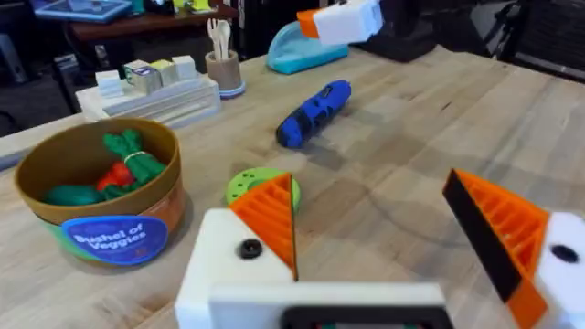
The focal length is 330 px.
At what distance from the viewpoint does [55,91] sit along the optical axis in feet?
8.310

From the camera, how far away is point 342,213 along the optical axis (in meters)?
0.397

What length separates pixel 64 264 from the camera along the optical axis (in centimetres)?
32.8

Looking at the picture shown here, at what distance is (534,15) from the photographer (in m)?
1.422

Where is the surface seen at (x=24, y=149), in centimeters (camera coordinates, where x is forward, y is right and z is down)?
(46.2, -37.0, -2.5)

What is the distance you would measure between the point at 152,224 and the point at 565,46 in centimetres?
175.1

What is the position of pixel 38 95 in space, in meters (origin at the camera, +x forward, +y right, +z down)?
(2.470, -1.867, -0.537)

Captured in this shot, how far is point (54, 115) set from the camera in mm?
2256

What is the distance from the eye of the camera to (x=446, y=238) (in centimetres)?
37.3

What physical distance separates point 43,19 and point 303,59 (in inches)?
47.07

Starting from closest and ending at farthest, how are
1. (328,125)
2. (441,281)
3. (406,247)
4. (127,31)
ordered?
(441,281)
(406,247)
(328,125)
(127,31)

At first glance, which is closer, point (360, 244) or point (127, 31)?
point (360, 244)

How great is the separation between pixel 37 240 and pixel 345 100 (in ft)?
1.560

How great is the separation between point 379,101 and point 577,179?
0.318 m

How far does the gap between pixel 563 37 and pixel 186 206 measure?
66.47 inches

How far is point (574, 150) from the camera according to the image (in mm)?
525

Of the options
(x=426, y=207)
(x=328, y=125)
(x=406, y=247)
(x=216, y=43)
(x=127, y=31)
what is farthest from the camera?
(x=127, y=31)

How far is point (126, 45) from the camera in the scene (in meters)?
1.380

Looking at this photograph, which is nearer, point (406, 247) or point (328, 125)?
point (406, 247)

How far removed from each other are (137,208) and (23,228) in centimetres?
18.4

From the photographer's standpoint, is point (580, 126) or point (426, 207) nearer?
point (426, 207)

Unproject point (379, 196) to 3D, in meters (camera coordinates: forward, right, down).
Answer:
(0.425, 0.115, 0.036)

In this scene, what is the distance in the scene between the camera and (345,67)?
29.84 inches
